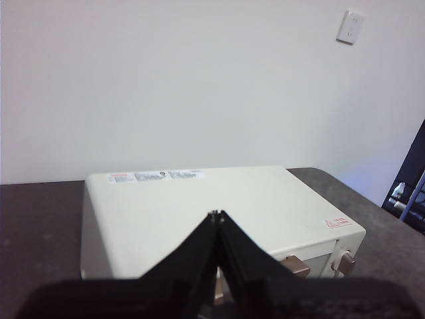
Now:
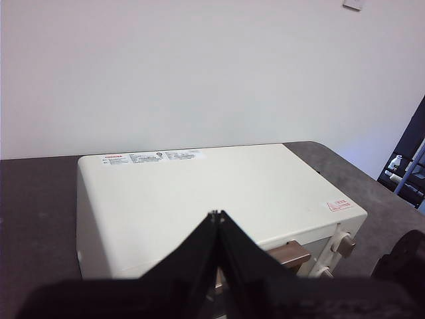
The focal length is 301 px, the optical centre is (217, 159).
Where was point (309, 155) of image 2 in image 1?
[310, 181]
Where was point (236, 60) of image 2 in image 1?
[237, 90]
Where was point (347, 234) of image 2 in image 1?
[347, 251]
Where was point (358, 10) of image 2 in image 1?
[351, 44]
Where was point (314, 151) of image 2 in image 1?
[315, 177]
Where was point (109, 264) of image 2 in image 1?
[113, 272]
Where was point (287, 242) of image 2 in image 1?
[287, 257]
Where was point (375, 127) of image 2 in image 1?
[375, 154]
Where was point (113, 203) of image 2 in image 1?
[117, 216]
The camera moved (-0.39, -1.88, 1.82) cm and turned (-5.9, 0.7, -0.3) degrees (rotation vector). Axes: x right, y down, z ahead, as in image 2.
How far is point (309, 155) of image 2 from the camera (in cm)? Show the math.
Match in image 1: (310, 181)
Lens distortion: small
Without the rotation = (310, 181) rotated by (5.9, -0.7, 0.3) degrees = (306, 150)
Shift in y = 150 − 155 = -5 px, too small to triangulate
Depth ≈ 106.7 cm
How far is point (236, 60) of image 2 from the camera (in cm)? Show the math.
Match in image 1: (237, 90)
Lens distortion: small
Without the rotation = (237, 90) rotated by (5.9, -0.7, 0.3) degrees = (234, 57)
Shift in y = 57 − 60 = -3 px, too small to triangulate
Depth ≈ 81.0 cm
